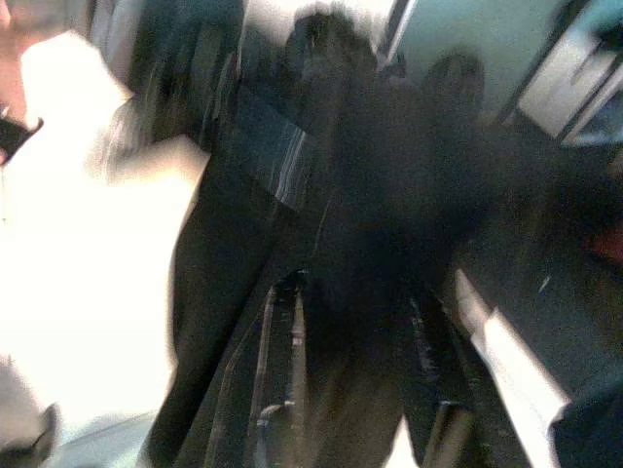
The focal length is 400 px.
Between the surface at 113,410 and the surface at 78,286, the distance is 285 mm.
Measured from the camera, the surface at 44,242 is 887 mm away.
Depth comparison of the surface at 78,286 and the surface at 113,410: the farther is the surface at 78,286.
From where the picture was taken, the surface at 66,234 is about 910 mm away.
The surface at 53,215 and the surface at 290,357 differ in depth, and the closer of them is the surface at 290,357.
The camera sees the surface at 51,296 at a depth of 829 mm.
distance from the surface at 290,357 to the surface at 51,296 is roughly 941 mm
